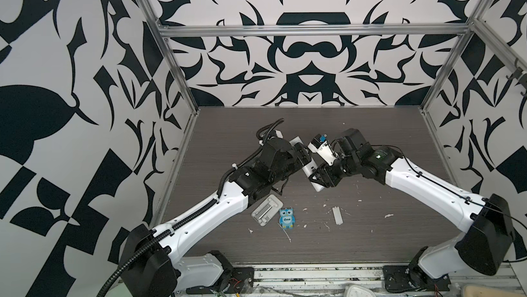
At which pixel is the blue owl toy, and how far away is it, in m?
(287, 219), 0.857 m
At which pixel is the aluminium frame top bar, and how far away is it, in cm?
(162, 30), 93.6 cm
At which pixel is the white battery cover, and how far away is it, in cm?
(267, 210), 87.7 cm
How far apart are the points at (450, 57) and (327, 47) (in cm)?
52.3
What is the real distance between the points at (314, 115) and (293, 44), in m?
0.367
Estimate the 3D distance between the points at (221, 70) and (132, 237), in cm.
83.7
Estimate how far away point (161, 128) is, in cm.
100.1
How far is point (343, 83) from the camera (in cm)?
116.3
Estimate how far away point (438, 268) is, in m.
0.597
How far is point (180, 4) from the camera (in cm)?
89.1
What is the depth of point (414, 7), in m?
0.903
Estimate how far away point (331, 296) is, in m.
0.726
